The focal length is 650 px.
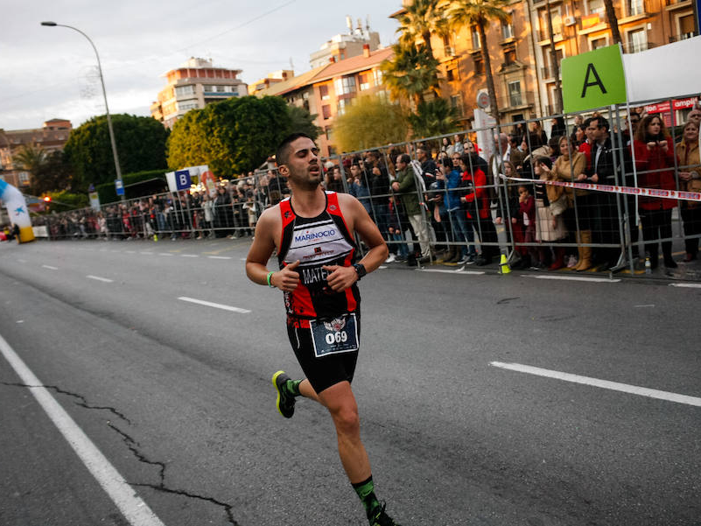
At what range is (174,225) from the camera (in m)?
28.5

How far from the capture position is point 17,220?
145 ft

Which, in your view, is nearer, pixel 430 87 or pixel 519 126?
pixel 519 126

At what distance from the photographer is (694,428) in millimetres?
3904

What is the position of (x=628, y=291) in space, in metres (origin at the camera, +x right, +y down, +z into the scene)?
(3.32, 0.34, 7.70)

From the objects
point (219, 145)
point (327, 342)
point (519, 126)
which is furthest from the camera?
point (219, 145)

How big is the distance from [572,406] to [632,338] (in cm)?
175

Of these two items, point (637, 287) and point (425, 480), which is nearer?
point (425, 480)

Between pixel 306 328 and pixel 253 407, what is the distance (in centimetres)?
223

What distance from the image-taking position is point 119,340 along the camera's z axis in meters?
8.98

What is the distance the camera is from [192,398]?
592 cm

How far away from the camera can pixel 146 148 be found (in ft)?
250

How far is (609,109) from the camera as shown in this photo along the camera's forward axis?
8.66m

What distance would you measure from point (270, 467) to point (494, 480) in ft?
4.76

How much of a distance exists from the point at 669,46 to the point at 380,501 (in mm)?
8092

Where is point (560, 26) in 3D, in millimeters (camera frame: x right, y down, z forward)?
(16064, -18070, 49532)

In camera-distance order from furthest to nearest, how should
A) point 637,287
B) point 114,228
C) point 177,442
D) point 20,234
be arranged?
point 20,234 > point 114,228 > point 637,287 > point 177,442

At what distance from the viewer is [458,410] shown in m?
4.73

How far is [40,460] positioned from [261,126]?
206ft

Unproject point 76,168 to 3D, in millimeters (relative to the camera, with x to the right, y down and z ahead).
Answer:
(-30965, -10694, 74715)

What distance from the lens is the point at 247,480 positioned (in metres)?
4.08

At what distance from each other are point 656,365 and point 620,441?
1.48 metres

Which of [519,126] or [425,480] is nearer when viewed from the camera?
[425,480]
